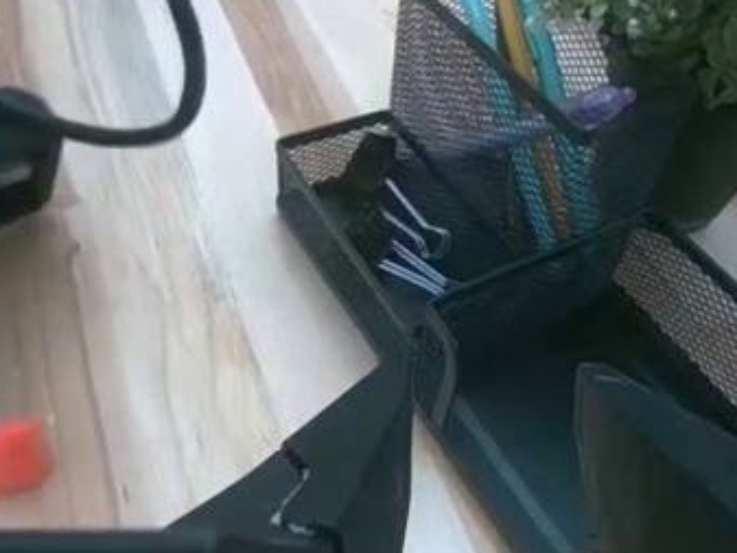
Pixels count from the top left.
The distance between the lens and point 473,14 is 9.9 in.
The distance between the lens and point 381,444 is 3.0 in.
The distance between the lens and point 550,36 is 10.0 in.
The distance between the lens and point 711,165 is 11.0 in.
The distance between the lens and point 480,353 is 10.4 in.
